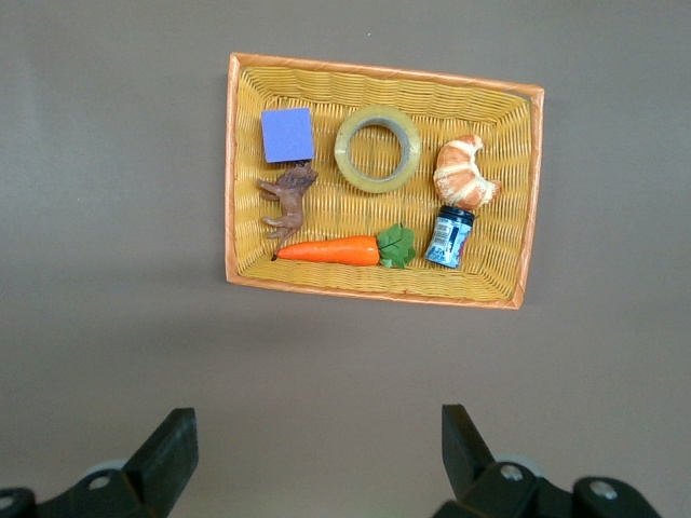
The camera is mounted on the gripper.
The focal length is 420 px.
### If this photo were rotated 90 degrees clockwise, would the croissant end up nearer the bottom or top?
A: top
B: bottom
B: bottom

### Splitting the image with a vertical line between the purple cube at pixel [286, 128] and the croissant, is the purple cube at pixel [286, 128] in the right or left part?
A: left
B: right
A: left

### Would pushing the purple cube at pixel [286, 128] away from the tape send it rightward in this image?
A: no
B: yes
A: no

